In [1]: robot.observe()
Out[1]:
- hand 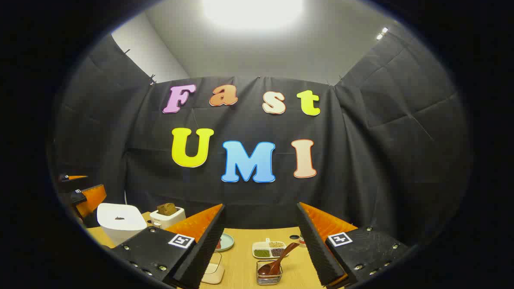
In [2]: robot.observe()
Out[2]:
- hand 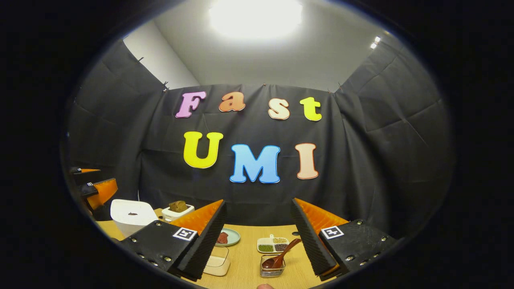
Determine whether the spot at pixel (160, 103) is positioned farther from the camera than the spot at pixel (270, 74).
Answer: no
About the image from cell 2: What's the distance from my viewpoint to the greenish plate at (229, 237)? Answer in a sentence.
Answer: I'd say 523 millimetres.
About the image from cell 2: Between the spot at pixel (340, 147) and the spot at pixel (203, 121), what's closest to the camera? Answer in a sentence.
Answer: That would be the spot at pixel (340, 147).
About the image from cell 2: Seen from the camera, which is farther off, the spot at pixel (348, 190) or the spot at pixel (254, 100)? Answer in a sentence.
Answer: The spot at pixel (254, 100) is further.
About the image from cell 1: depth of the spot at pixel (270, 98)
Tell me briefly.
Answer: About 1071 millimetres from the camera.
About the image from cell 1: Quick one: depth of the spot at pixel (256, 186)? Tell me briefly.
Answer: 862 millimetres, roughly.
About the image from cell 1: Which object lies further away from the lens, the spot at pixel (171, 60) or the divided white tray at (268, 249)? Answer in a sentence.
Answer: I think the spot at pixel (171, 60).
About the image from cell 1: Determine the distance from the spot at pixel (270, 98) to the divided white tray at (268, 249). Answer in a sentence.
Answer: I get 1144 millimetres.
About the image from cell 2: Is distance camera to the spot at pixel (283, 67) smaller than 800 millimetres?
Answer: no
